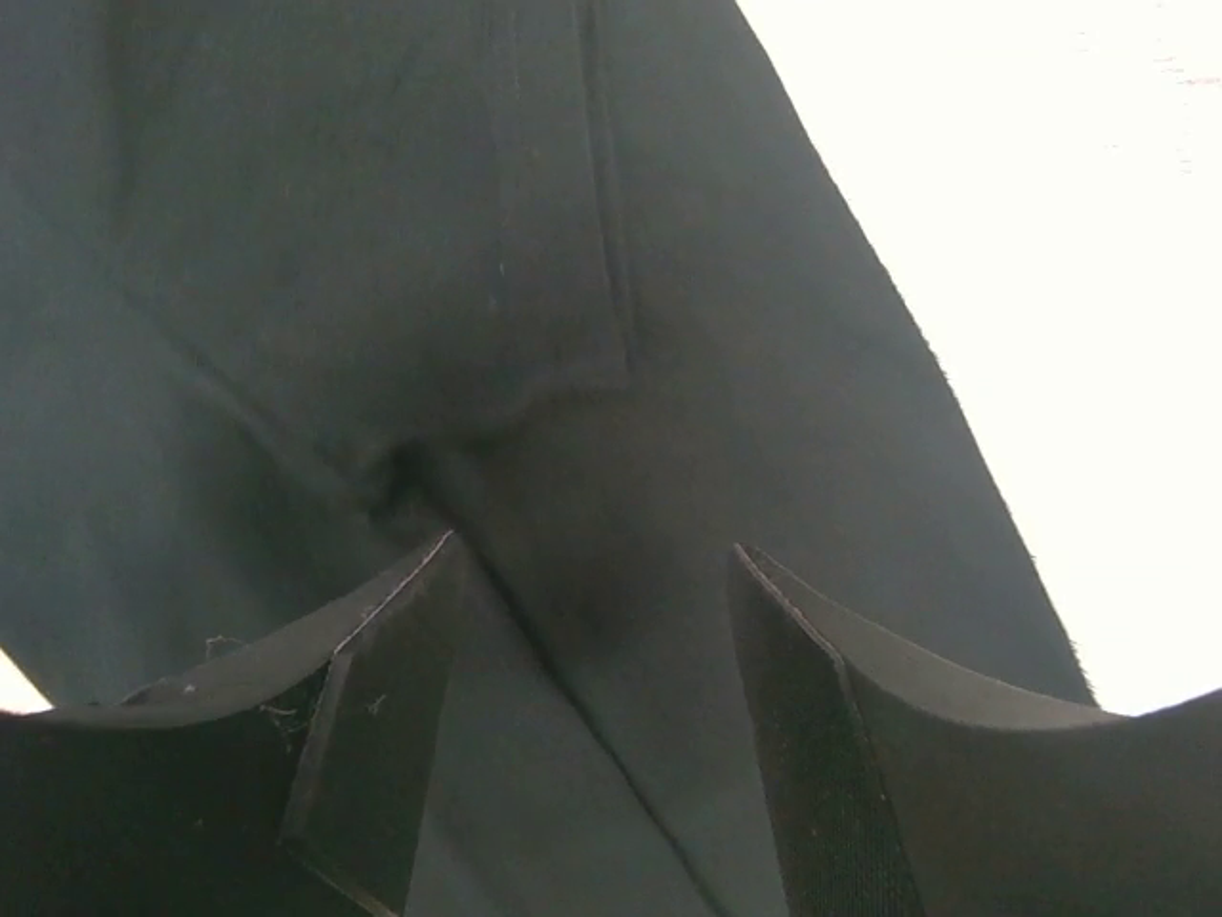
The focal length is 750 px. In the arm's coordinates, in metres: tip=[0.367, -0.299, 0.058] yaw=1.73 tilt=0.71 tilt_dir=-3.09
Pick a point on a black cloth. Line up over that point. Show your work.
Black cloth: at (524, 268)
Spot straight below the gripper: (578, 514)
Gap right in the image ≈ -0.012 m
Gap up in the image ≈ 0.059 m
Image right, in the arm's axes = (cos(yaw), sin(yaw)) = (cos(1.73), sin(1.73)) = (-0.159, 0.987)
Image up, in the arm's axes = (-sin(yaw), cos(yaw)) = (-0.987, -0.159)
Move = gap right × image right + gap up × image up = -0.012 × (-0.159, 0.987) + 0.059 × (-0.987, -0.159) = (-0.056, -0.021) m
New position = tip + move = (0.367, -0.299) + (-0.056, -0.021) = (0.311, -0.320) m
Length of the move = √((-0.056)² + (-0.021)²) = 0.060 m
Lined up before the move (within 0.02 m)? 0.060 ≥ 0.02, so no
